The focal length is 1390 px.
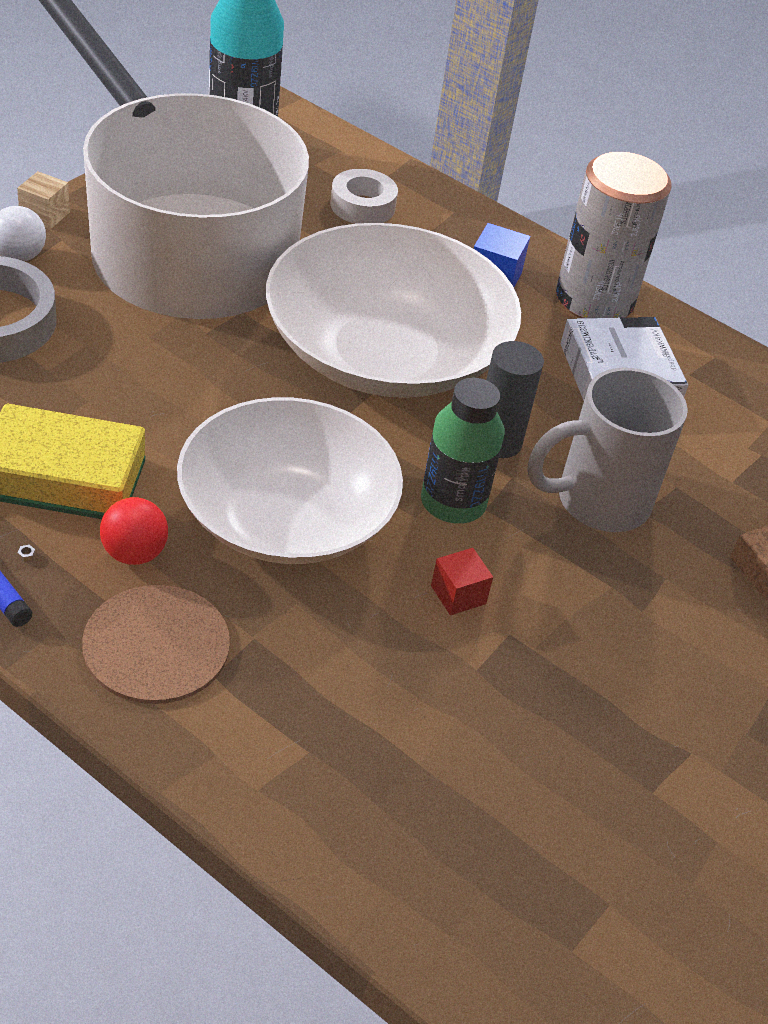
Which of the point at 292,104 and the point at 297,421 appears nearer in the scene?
the point at 297,421

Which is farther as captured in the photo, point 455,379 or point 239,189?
point 239,189

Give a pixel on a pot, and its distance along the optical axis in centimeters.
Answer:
(185,176), 116.5 centimeters

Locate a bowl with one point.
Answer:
(289, 479)

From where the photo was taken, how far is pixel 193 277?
3.417 ft

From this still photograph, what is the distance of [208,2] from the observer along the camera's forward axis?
10.924 ft

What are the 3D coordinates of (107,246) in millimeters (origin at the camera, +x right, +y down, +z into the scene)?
(-209, -201, 1054)

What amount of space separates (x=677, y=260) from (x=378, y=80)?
2.779 ft

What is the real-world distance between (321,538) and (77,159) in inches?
82.97

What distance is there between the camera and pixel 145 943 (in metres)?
1.686

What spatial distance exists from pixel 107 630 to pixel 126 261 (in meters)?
0.327

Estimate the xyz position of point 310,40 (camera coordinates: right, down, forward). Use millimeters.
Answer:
(-172, -1103, 3260)

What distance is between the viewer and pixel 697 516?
3.231 ft

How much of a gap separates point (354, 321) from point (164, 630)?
338 millimetres

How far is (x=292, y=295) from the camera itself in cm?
106.3

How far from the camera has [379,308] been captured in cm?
109.9

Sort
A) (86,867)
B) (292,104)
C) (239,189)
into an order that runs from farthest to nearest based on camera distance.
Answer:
(86,867), (292,104), (239,189)

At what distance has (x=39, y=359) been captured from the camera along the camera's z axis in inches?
40.11

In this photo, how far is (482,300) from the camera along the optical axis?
1083mm
